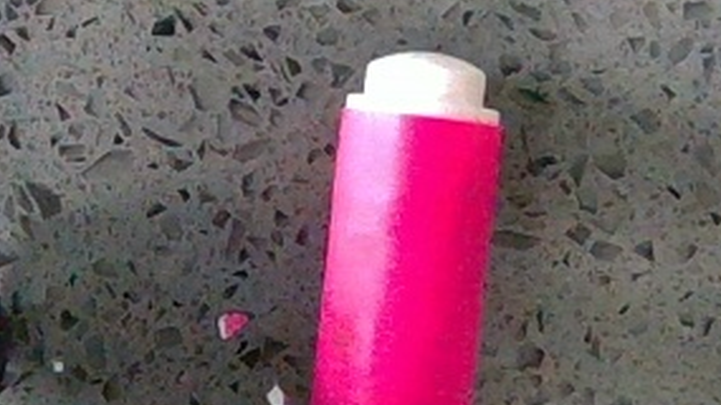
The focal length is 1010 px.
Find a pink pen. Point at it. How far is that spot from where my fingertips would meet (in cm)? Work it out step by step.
Where the fingertips would meet: pixel (394, 296), depth ~ 10.0 cm
Pink pen: pixel (395, 391), depth ~ 8.9 cm
Forward = object depth - fingertip depth = 8.9 - 10.0 = -1.1 cm
Right of the fingertips ~ -0.1 cm
Down from the fingertips ~ 0.6 cm
Distance = sqrt(forward**2 + right**2 + down**2) = sqrt((-1.1)**2 + (-0.1)**2 + 0.6**2) = 1.3 cm
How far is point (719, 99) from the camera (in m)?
0.10
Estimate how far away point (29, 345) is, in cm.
10.4
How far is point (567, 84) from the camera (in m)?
0.10
